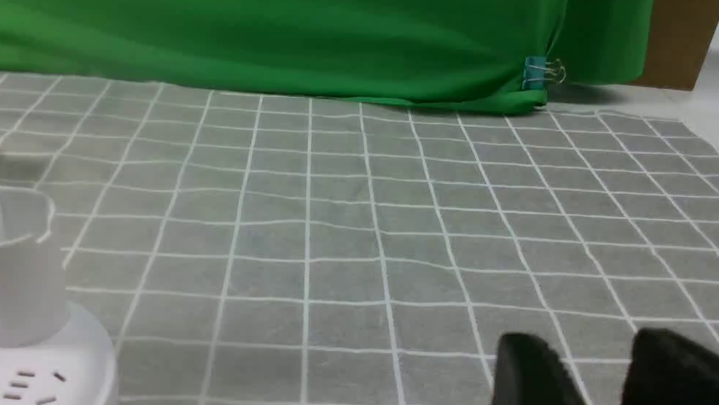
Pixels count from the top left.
<question>Checking: how far is the spot at pixel (481, 64) from my camera right now? In meters, please. Round it.</question>
<answer>0.65 m</answer>
<question>Quick check: how far is the spot at pixel (249, 252) from the spot at pixel (481, 64)? In meters, please. Round it.</question>
<answer>0.34 m</answer>
<question>How far does the camera sit from the spot at pixel (30, 90)? In meters, please. Round it.</question>
<answer>0.62 m</answer>
<question>please estimate depth for the spot at pixel (132, 360)
In meters, please. Round it.</question>
<answer>0.33 m</answer>
